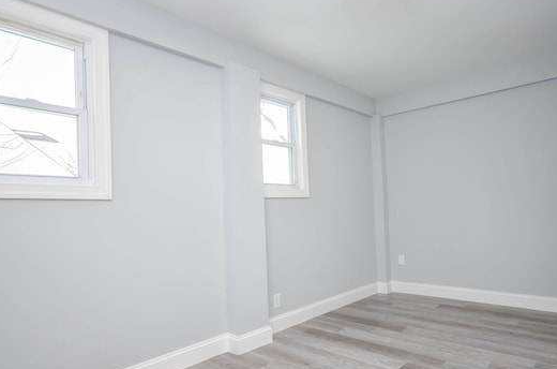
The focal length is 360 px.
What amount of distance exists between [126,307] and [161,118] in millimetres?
1328

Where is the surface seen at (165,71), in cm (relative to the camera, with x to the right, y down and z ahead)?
(-84, -84, 271)

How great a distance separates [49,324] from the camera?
2.02 metres

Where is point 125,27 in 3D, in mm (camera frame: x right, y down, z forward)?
(-1017, -1044, 2457)

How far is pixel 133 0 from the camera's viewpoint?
2508 millimetres

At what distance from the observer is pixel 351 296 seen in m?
4.25

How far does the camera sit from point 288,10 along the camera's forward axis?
2.70 metres

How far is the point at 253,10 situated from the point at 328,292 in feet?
9.48

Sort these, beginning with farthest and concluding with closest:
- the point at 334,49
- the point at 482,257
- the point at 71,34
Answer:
the point at 482,257 > the point at 334,49 > the point at 71,34

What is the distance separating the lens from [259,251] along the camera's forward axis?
3.10 meters

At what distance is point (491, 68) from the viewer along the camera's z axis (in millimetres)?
3888

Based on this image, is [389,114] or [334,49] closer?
[334,49]

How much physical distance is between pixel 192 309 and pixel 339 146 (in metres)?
2.56

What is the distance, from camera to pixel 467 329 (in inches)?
123

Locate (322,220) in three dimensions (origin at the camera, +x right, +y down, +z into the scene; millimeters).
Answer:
(500, 405, 3993)

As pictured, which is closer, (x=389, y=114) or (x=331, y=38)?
(x=331, y=38)

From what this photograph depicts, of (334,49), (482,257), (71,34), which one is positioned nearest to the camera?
(71,34)

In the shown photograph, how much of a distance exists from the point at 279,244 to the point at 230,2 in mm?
2081

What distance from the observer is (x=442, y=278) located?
4310mm

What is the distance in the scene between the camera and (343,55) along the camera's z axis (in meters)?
3.49

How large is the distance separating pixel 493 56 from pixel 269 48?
2257 mm

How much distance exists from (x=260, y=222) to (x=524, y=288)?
293 centimetres

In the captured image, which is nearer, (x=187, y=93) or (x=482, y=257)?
(x=187, y=93)
